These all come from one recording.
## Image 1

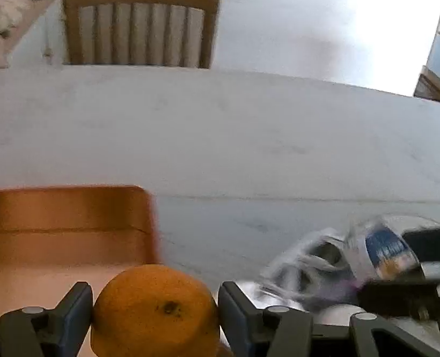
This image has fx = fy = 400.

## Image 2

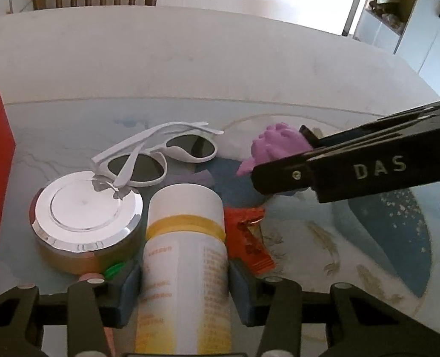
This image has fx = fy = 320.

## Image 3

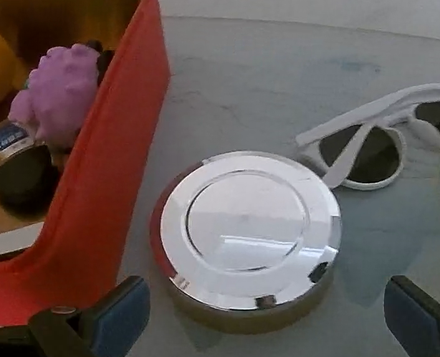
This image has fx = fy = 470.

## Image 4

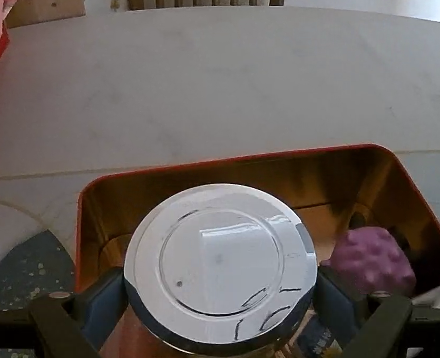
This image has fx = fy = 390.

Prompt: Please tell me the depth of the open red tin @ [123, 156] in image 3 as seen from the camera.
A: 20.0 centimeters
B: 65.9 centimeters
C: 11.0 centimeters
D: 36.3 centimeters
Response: A

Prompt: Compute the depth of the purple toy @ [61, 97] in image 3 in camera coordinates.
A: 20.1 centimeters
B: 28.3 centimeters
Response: A

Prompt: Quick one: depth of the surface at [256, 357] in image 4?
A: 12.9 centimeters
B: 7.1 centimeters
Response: A

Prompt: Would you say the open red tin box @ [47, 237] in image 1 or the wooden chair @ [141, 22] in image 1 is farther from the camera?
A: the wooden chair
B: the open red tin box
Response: A

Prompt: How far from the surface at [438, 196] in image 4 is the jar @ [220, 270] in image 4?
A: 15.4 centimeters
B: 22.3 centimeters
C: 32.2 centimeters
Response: B

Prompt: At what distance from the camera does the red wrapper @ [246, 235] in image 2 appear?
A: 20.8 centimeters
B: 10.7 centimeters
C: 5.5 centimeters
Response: A

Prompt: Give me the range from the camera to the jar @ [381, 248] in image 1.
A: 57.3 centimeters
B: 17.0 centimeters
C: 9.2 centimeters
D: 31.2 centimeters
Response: B

